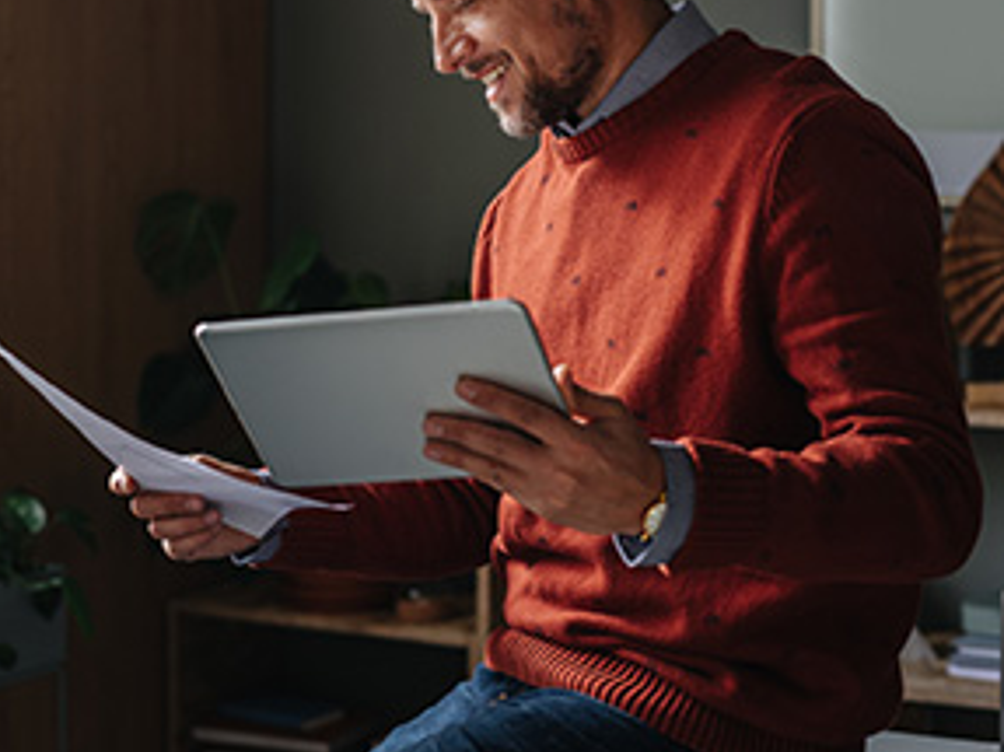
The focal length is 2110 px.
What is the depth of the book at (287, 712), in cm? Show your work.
Edges: (215, 711), (344, 717)
Real span: about 23.0 cm
Span in the image = sqrt((344 - 215)^2 + (717 - 711)^2) = 129 px
Depth = focal length * real span / span in the image = 2110 * 23.0 / 129 = 376.2 cm
